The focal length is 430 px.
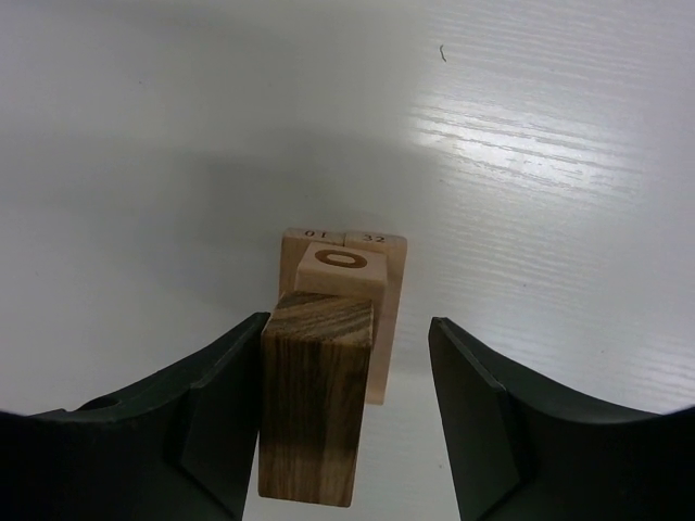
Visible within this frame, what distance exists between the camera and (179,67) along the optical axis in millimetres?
159

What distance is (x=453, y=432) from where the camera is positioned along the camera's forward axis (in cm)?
11.2

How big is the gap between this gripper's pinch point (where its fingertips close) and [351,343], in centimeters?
3.7

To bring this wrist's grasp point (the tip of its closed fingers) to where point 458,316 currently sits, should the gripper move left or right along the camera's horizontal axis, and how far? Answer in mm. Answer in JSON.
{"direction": "right", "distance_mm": 48}

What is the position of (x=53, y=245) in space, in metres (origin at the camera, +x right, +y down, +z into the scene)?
(-0.133, -0.009, 0.186)

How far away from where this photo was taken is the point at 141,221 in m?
0.180

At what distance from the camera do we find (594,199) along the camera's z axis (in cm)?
16.8

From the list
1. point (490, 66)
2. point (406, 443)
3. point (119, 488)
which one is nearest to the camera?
point (119, 488)

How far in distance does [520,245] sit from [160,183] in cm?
15.0

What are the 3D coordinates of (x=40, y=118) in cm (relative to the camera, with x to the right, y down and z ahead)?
(-12.5, -5.8, 16.8)

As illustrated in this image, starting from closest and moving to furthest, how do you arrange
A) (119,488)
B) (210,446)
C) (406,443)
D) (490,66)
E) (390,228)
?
1. (119,488)
2. (210,446)
3. (490,66)
4. (390,228)
5. (406,443)

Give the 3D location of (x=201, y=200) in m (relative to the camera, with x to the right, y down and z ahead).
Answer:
(-0.064, -0.027, 0.176)

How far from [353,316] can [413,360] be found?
0.268ft

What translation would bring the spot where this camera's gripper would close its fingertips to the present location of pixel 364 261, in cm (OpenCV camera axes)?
(0.6, -2.3, 0.3)

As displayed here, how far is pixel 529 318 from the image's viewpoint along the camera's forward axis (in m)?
0.187

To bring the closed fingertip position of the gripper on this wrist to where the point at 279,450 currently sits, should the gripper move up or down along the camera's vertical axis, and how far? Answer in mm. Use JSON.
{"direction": "down", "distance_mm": 32}

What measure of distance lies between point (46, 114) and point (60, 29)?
0.032 metres

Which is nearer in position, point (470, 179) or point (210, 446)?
point (210, 446)

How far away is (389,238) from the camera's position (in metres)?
0.173

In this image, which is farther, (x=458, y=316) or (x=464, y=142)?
(x=458, y=316)

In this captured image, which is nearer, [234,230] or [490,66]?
[490,66]

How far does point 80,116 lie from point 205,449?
15.0cm

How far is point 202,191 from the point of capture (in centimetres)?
17.5

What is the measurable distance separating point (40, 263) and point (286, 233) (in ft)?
0.379

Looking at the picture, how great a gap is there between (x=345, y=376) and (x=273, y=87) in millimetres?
111

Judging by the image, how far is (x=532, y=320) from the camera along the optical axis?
0.187 meters

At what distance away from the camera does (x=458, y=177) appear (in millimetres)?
168
